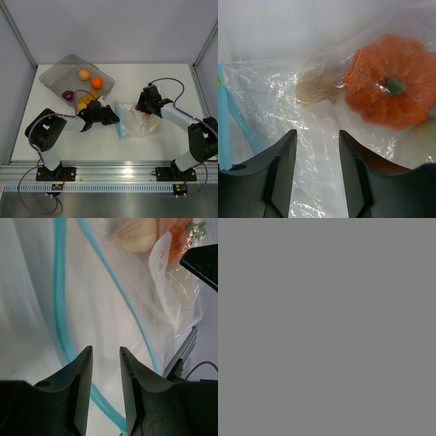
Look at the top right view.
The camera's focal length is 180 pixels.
Measured point to point, the fake food at (395, 88) and pixel (381, 142) are 8 cm apart.
The range from the camera to the fake food at (395, 88) is 14 cm.
Between pixel (346, 18) and pixel (311, 157), the object deeper in the scene is pixel (311, 157).
